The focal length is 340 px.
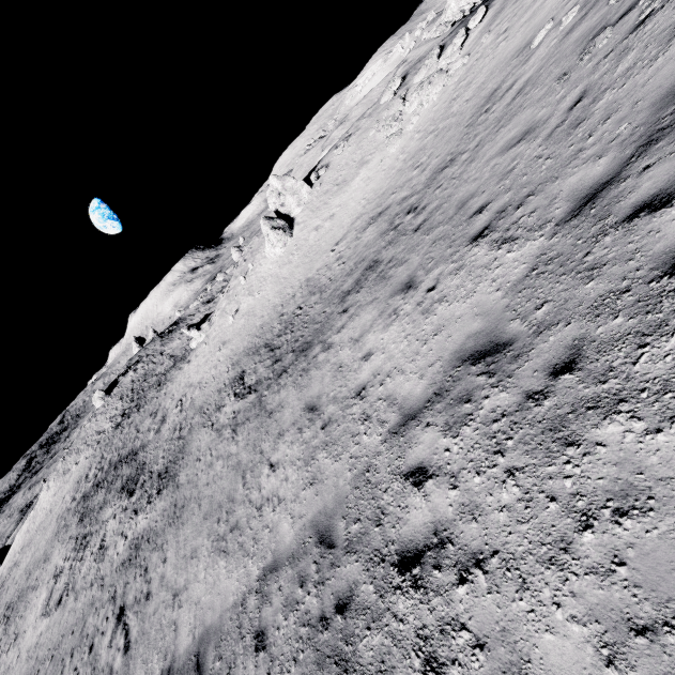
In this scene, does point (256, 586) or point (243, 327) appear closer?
point (256, 586)

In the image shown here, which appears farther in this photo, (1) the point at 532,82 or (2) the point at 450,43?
(2) the point at 450,43

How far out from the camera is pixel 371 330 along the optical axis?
30.4ft

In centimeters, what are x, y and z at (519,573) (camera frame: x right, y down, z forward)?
(155, 202, 293)

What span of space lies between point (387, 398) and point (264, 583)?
4.43m

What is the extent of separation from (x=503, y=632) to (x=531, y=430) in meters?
1.74

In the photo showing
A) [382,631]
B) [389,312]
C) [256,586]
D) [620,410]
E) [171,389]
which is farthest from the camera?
[171,389]

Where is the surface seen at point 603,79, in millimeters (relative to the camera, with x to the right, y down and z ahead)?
(4622, -4479, 5925)

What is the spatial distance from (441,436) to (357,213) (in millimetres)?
16679

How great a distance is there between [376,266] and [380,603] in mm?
9935

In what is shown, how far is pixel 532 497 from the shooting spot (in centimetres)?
316

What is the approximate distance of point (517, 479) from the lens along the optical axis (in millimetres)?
3384

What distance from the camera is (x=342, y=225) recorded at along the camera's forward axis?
802 inches

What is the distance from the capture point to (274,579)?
21.7 ft

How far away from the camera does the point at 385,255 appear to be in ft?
39.5

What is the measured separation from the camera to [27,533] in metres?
43.7

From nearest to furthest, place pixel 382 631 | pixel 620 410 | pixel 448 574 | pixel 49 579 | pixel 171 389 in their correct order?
pixel 620 410 → pixel 448 574 → pixel 382 631 → pixel 49 579 → pixel 171 389

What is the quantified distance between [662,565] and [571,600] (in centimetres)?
68

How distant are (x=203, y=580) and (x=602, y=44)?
1508 centimetres

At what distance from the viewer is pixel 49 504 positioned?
143 ft

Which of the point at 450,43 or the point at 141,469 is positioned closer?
the point at 450,43

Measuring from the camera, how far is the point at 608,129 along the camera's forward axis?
203 inches

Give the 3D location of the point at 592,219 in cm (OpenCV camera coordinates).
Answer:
(330, -153, 443)
